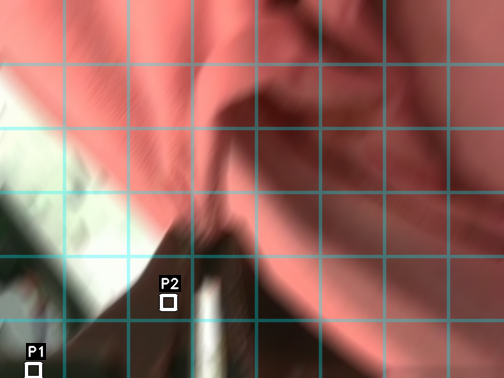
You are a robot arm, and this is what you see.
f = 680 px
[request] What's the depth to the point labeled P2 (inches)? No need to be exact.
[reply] 4 in.
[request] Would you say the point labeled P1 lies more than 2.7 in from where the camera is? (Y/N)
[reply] N.
